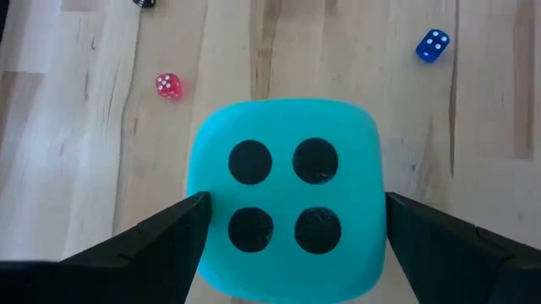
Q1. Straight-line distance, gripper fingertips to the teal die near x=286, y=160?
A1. About 1.8 centimetres.

